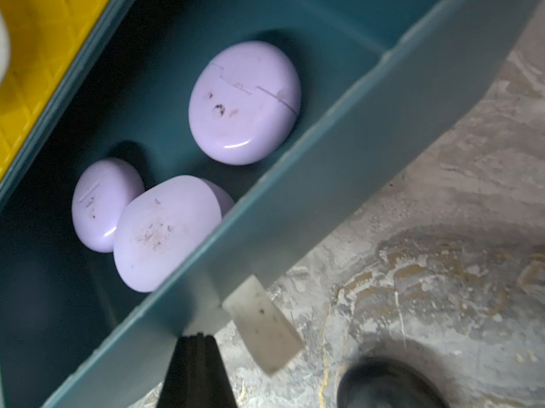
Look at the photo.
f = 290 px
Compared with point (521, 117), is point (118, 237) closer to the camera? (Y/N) Y
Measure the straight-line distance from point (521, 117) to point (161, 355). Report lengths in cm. ~19.9 centimeters
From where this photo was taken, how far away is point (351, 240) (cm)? ~19.6 centimeters
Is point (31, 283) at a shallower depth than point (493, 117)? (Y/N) Y
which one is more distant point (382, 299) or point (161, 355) Point (382, 299)
